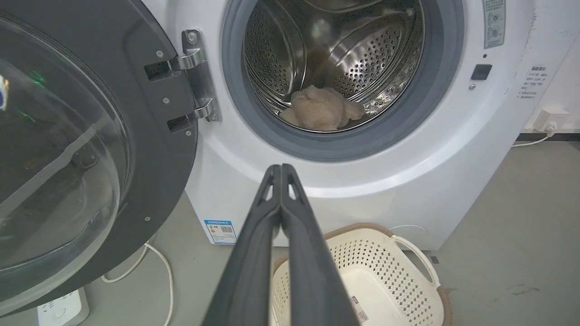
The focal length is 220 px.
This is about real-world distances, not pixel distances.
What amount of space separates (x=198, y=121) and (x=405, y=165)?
387mm

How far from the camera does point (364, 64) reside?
0.676 metres

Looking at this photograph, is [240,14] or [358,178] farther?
[358,178]

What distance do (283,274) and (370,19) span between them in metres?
0.691

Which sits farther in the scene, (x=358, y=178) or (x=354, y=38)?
(x=354, y=38)

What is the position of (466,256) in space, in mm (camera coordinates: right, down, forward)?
(487, 267, 573)

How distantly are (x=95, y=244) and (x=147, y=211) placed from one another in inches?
3.82

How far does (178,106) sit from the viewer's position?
0.995 feet

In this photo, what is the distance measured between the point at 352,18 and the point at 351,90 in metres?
0.200

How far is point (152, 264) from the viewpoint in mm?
616

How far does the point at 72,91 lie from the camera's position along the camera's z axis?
0.217 metres

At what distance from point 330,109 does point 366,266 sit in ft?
1.337

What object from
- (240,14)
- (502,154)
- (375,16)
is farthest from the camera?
(375,16)

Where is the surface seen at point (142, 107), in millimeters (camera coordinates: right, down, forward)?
(-181, -65, 275)

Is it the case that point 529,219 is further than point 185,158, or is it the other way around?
point 529,219

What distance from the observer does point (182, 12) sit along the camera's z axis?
0.288 m

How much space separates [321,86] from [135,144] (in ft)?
1.881

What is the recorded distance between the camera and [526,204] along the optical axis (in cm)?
67.7

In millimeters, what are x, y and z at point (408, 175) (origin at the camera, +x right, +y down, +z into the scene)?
(234, 33, 416)

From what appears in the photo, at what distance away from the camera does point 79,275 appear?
0.316m

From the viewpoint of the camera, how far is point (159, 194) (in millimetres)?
343

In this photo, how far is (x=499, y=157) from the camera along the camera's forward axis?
1.201 feet

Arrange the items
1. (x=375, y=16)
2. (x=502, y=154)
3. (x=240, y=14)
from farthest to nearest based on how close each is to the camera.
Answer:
(x=375, y=16) > (x=502, y=154) > (x=240, y=14)
